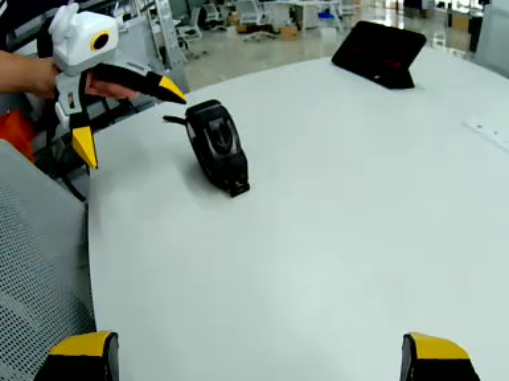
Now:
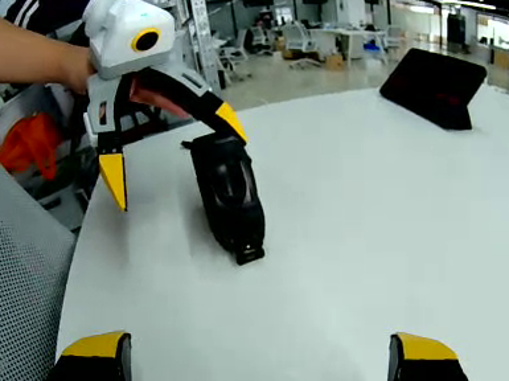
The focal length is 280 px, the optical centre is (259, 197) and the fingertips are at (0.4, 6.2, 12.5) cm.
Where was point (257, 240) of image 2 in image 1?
[244, 178]
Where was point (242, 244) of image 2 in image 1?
[233, 181]
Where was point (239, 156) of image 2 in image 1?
[226, 117]
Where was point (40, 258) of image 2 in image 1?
[59, 225]
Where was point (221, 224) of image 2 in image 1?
[214, 169]
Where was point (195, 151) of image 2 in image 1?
[190, 118]
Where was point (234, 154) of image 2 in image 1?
[222, 115]
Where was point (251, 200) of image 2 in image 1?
[236, 149]
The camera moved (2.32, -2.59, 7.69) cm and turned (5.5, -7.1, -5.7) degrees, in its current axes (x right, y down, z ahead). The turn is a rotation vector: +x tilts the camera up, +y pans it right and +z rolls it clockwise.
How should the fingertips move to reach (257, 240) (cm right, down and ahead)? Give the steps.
Same point in image 1: (244, 178)
Lens distortion: small
With the camera's turn undone = (244, 178) rotated by (-5.5, 7.1, 5.7) degrees = (279, 205)
Shift in y = 205 − 240 = -35 px
Pixels from centre = 205 − 197 = 8 px
Depth = (focal length × move down − pixels from centre × move ahead) ÷ shift = (280 × (-2.59) − 8 × 7.69) ÷ (-35) = (-725.2 − 61.52) ÷ (-35) = -786.72 ÷ (-35) = 22.5 cm
Right of the camera = (x − centre x) × depth ÷ focal length = (257 − 259) × 22.5 ÷ 280 = -0.2 cm
Down from the camera = (y − centre y) × depth ÷ focal length = (240 − 197) × 22.5 ÷ 280 = 3.5 cm
From the fingertips = (right, down, depth) − fingertips = (-0.2, 3.5, 22.5) − (0.4, 6.2, 12.5) = (-0.6, -2.7, 10.0) cm
Between the fingers? no
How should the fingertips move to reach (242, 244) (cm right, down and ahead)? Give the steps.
Same point in image 1: (233, 181)
Lens distortion: small
With the camera's turn undone = (233, 181) rotated by (-5.5, 7.1, 5.7) degrees = (268, 207)
Shift in y = 207 − 244 = -37 px
Pixels from centre = 207 − 197 = 10 px
Depth = (focal length × move down − pixels from centre × move ahead) ÷ shift = (280 × (-2.59) − 10 × 7.69) ÷ (-37) = (-725.2 − 76.9) ÷ (-37) = -802.1 ÷ (-37) = 21.7 cm
Right of the camera = (x − centre x) × depth ÷ focal length = (242 − 259) × 21.7 ÷ 280 = -1.3 cm
Down from the camera = (y − centre y) × depth ÷ focal length = (244 − 197) × 21.7 ÷ 280 = 3.6 cm
From the fingertips = (right, down, depth) − fingertips = (-1.3, 3.6, 21.7) − (0.4, 6.2, 12.5) = (-1.7, -2.6, 9.2) cm
Between the fingers? no
